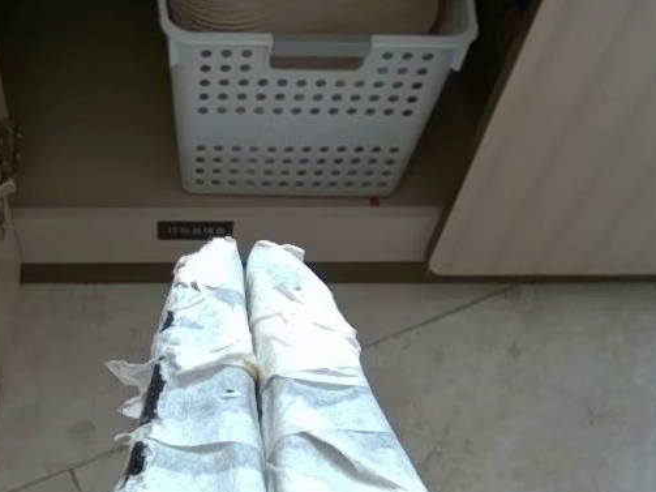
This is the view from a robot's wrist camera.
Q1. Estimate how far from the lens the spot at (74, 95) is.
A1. Around 0.912 meters.

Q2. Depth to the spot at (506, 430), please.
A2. Around 0.835 meters.

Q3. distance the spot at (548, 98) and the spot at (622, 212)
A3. Around 0.182 meters.

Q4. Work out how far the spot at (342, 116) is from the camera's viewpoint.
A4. Around 0.789 meters.

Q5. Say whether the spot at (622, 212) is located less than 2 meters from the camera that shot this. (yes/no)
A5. Yes.

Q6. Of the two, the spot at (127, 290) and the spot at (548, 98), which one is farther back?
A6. The spot at (127, 290).

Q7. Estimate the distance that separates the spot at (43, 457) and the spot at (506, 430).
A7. Around 0.438 meters.

